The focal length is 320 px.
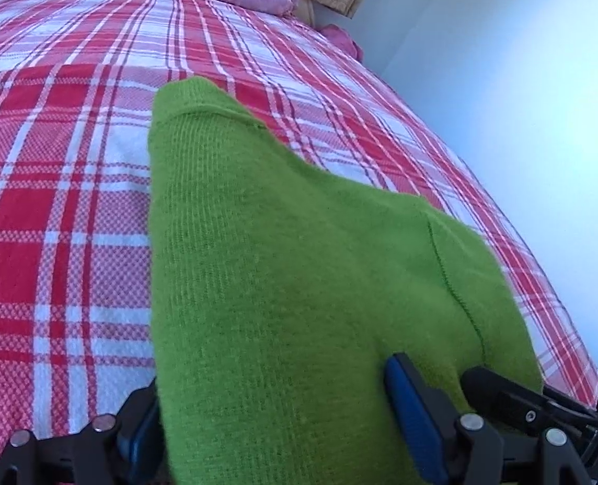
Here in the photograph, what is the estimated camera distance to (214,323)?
3.32 inches

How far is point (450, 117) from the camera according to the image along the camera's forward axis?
4.836 ft

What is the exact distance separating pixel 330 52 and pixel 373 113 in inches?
15.55

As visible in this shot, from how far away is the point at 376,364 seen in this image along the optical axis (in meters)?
0.101

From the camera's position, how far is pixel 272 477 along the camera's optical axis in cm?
6.4

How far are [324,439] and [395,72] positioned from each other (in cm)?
214.8

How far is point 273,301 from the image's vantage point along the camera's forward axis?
0.092 m

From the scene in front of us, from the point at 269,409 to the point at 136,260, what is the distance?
91 millimetres

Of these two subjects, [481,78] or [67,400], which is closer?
[67,400]

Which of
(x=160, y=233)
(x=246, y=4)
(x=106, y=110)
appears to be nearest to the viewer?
(x=160, y=233)

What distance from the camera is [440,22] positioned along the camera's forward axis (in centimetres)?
144.0

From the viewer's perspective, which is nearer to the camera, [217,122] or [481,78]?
[217,122]

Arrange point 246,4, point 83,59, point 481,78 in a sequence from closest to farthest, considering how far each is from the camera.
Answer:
point 83,59
point 246,4
point 481,78

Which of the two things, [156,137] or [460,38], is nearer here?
[156,137]

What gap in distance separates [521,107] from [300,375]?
1614 mm

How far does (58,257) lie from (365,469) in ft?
0.466

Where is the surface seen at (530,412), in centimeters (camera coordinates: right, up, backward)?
(10.2, -6.9, -9.7)

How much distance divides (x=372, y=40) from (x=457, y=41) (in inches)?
20.24

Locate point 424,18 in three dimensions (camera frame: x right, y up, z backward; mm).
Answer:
(783, 1428, -1532)

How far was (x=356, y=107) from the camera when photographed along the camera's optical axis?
0.419 metres

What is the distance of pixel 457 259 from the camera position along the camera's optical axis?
0.176m

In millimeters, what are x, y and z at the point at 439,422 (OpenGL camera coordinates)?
(39, -47, -70)

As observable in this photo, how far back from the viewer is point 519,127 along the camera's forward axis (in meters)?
1.147
